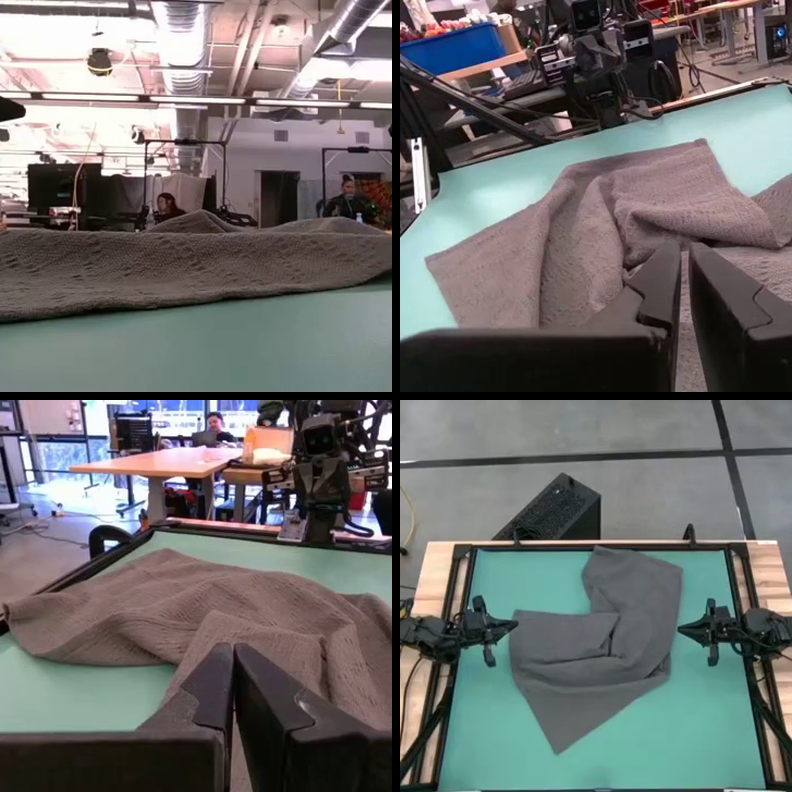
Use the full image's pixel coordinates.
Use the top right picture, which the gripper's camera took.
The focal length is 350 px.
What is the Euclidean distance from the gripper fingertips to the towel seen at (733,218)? Roughly 25.3 centimetres.
